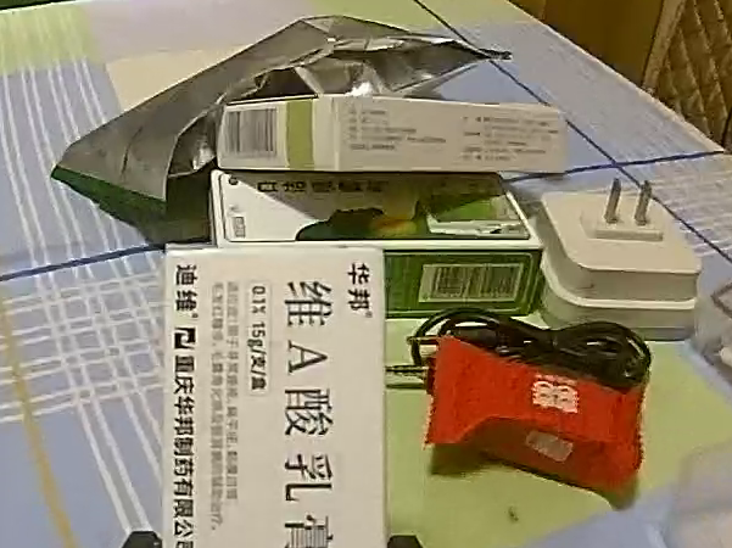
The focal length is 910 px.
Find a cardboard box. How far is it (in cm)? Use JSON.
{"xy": [274, 428], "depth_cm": 14.9}
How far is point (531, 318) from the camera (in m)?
0.323
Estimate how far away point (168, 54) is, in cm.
48.2
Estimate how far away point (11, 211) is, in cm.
35.3
